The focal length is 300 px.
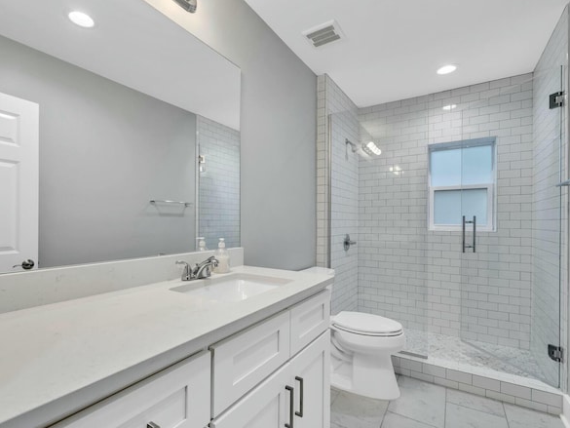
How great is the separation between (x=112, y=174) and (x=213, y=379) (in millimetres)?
822

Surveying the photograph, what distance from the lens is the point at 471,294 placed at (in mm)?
2704

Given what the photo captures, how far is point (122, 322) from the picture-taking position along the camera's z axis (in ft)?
2.46

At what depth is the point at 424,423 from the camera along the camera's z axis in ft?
5.62

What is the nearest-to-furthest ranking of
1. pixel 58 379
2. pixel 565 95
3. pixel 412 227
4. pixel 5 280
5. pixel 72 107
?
1. pixel 58 379
2. pixel 5 280
3. pixel 72 107
4. pixel 565 95
5. pixel 412 227

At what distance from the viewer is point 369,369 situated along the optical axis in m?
1.99

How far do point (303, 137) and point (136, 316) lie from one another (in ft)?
6.42

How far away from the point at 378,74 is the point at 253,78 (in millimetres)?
1367

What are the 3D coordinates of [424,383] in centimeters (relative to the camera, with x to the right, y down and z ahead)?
(101, 123, 216)

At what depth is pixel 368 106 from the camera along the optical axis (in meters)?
3.41

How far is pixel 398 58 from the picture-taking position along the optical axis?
2.44m

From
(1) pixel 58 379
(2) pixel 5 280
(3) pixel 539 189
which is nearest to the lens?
(1) pixel 58 379

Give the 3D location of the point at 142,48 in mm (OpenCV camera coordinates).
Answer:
(-600, -697, 1245)

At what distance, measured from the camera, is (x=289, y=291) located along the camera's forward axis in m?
1.06

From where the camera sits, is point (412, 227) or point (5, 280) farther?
point (412, 227)

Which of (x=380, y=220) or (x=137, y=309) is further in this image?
(x=380, y=220)

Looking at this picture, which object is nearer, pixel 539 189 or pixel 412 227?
pixel 539 189

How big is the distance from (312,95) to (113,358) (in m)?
2.51

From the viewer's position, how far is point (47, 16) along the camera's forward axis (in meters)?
0.94

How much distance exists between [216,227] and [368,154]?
2190 mm

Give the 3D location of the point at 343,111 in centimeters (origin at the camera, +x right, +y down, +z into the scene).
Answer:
(58, -102, 298)

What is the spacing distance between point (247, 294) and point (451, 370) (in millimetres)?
1728

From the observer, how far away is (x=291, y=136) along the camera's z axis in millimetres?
2274
